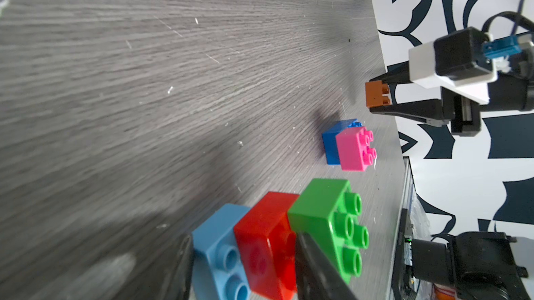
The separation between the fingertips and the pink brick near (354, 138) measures 145 mm.
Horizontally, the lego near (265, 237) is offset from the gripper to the right.
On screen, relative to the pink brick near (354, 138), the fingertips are lower.
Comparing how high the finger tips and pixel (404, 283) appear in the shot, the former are higher.
